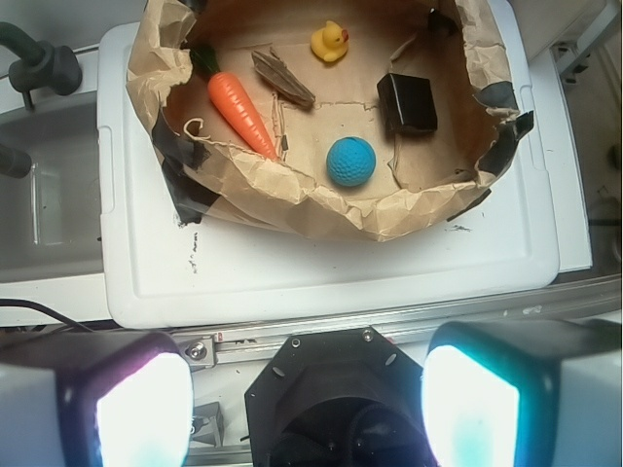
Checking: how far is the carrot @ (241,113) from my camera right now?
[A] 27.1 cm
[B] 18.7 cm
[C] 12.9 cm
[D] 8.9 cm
A
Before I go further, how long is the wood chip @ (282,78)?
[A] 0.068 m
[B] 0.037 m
A
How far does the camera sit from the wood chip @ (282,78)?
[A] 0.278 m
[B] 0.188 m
A
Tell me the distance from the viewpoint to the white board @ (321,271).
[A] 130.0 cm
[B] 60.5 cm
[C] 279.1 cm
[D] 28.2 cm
D
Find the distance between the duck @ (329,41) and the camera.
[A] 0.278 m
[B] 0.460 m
A
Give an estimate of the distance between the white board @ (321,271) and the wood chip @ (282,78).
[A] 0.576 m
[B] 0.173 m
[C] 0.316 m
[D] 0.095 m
B
